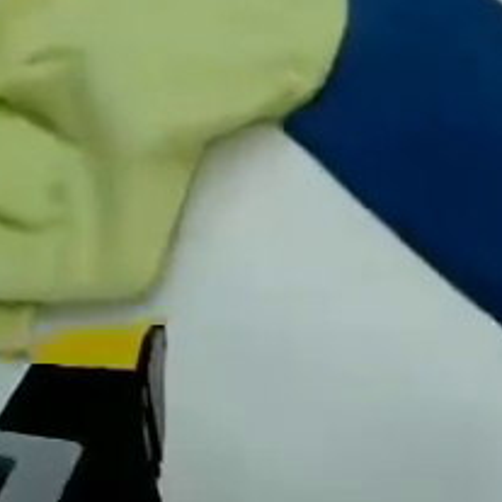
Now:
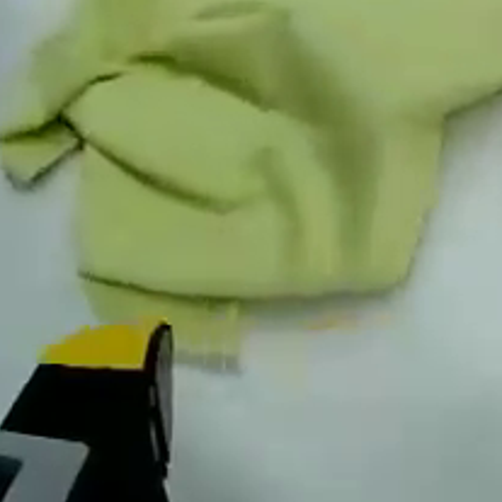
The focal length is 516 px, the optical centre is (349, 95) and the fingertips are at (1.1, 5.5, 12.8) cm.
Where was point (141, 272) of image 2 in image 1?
out of view
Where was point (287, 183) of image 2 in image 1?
[72, 209]
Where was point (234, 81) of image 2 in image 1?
[48, 120]
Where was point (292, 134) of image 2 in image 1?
[80, 167]
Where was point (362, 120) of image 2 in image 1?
[122, 156]
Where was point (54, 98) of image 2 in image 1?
out of view
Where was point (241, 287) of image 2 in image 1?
[38, 295]
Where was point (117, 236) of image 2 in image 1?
out of view
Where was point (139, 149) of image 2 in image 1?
out of view
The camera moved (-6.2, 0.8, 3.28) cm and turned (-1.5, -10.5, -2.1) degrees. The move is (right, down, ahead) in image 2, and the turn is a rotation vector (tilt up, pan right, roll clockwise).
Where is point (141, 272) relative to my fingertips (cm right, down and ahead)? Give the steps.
Same point in image 1: out of view, so can't triangulate
Estimated depth ≈ 17.1 cm
Right of the camera ≈ -7.6 cm
Down from the camera ≈ 6.5 cm
Offset = (right, down, depth) - fingertips = (-7.6, 6.5, 17.1) - (1.1, 5.5, 12.8) = (-8.7, 1.0, 4.3) cm
Would the fingertips close on that exact spot? no
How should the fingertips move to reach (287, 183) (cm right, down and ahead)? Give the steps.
Same point in image 1: (72, 209)
Lens distortion: too large to triangulate
Estimated depth ≈ 18.8 cm
Right of the camera = (x - centre x) * depth / focal length = (287 - 349) * 18.8 / 516 = -2.3 cm
Down from the camera = (y - centre y) * depth / focal length = (183 - 95) * 18.8 / 516 = 3.2 cm
Offset = (right, down, depth) - fingertips = (-2.3, 3.2, 18.8) - (1.1, 5.5, 12.8) = (-3.4, -2.3, 6.0) cm
Would the fingertips close on that exact spot? no
